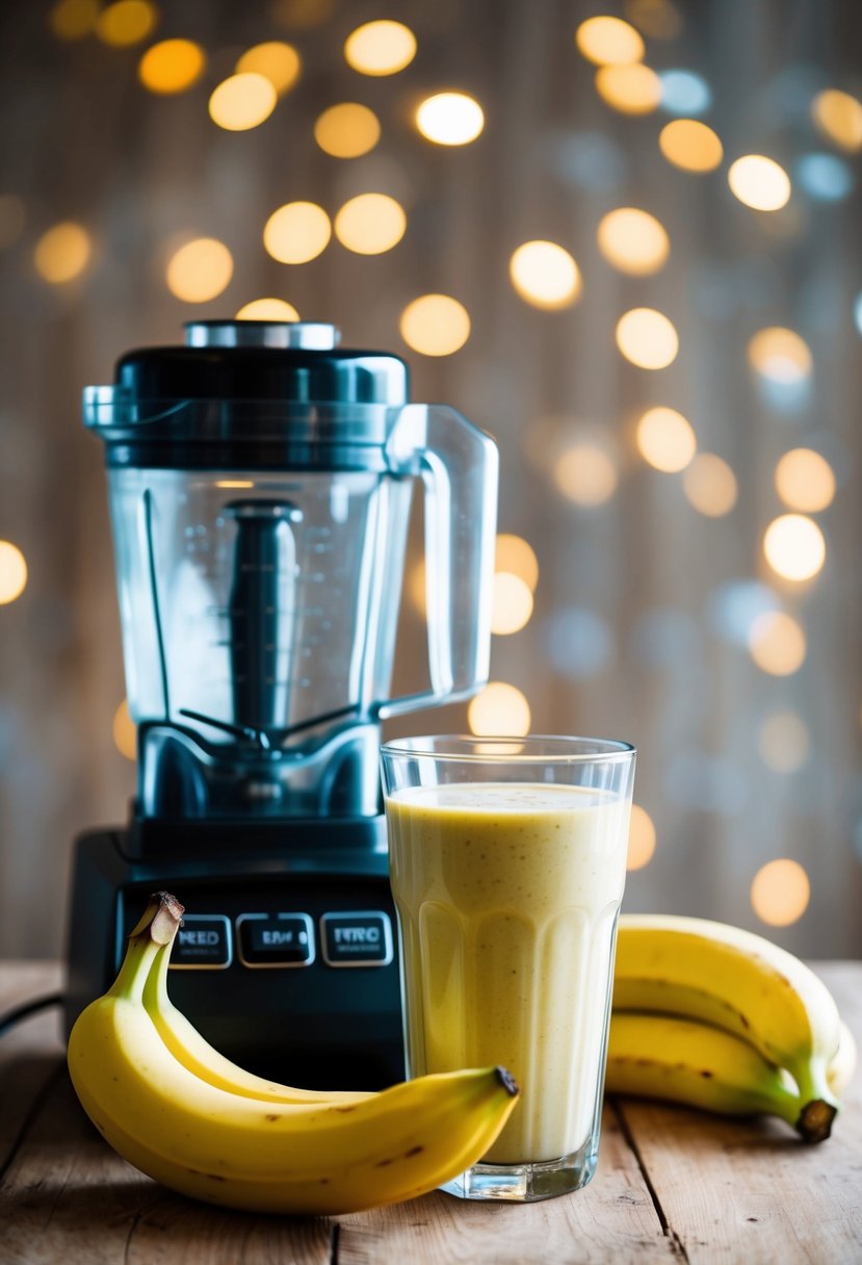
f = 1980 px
(1) Can you tell whether the blender jar handle is broader than 5.1 cm? True or false?
Solution: False.
(2) Which is largest, the blender lid or the blender?
Solution: blender
(3) Can you estimate how long the blender jar handle is, in cm?
Solution: 14.2
